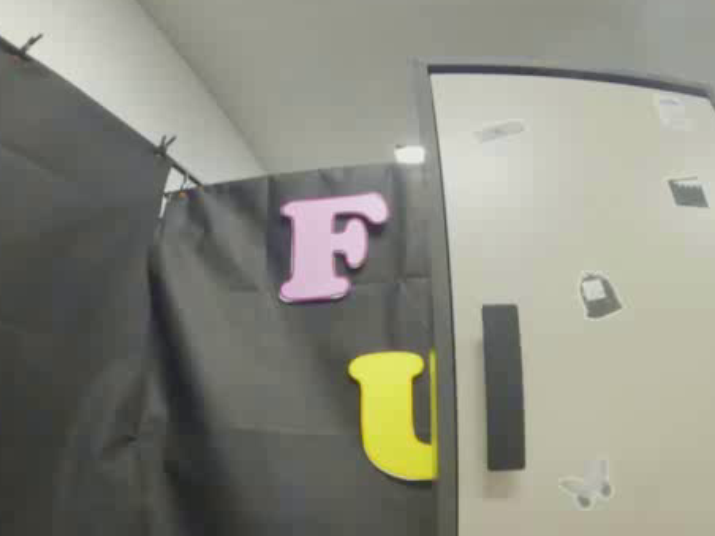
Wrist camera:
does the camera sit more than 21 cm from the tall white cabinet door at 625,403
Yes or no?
yes
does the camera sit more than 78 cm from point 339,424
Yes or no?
yes
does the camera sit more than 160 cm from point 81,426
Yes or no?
no
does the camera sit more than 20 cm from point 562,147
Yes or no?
yes
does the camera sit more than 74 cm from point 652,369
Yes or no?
no
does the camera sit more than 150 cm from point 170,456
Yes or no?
no
